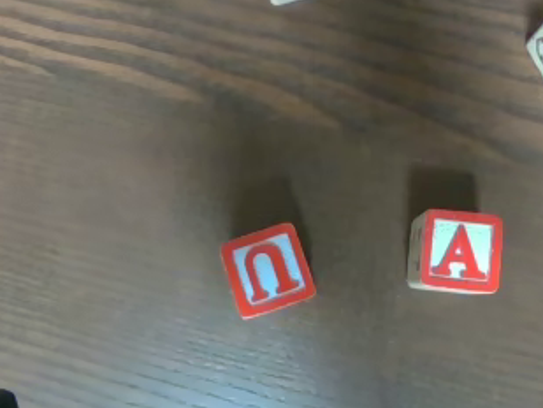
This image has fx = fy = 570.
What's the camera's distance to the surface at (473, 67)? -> 257 millimeters
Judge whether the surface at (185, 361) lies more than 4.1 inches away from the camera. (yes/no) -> yes
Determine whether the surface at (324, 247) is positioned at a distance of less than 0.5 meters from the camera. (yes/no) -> yes
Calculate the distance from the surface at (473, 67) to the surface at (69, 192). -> 190 millimeters
